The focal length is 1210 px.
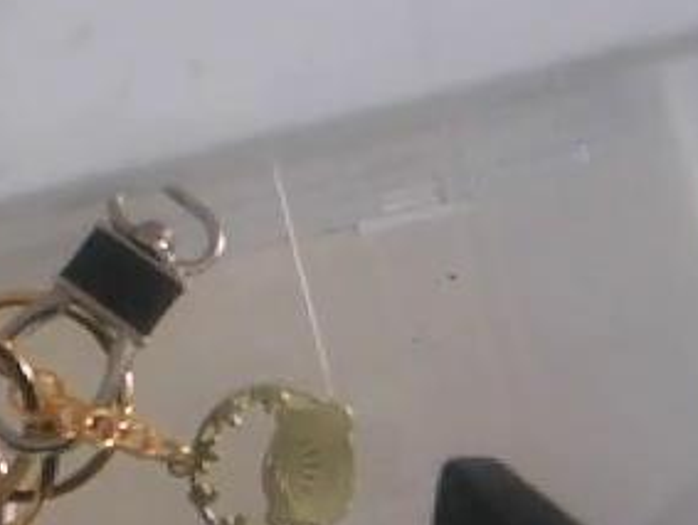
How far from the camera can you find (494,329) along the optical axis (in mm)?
354

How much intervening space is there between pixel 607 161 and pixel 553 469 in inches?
3.53

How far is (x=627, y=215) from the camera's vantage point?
368 mm

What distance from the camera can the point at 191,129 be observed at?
101 millimetres

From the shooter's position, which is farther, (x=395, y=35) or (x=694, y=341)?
(x=694, y=341)

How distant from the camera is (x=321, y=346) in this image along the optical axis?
34.2 centimetres

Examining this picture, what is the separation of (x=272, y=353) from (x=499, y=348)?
6.5 centimetres

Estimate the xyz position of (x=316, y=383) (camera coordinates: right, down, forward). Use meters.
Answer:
(-0.009, 0.034, 0.340)

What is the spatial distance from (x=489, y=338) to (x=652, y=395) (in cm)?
5.0

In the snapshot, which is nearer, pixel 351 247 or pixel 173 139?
pixel 173 139

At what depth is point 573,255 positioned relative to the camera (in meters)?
0.363

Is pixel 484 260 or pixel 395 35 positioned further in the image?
pixel 484 260

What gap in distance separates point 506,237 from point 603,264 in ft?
0.096

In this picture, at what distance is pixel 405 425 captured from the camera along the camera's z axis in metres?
0.345

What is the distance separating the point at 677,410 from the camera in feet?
1.193

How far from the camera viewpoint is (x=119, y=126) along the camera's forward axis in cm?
10.0

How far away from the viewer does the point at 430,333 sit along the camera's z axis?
13.74 inches

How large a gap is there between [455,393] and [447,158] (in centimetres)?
6.6

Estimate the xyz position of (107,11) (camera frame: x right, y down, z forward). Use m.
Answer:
(-0.020, -0.021, 0.101)

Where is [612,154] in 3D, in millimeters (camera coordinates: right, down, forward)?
(74, -31, 367)

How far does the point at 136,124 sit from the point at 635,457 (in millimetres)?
285
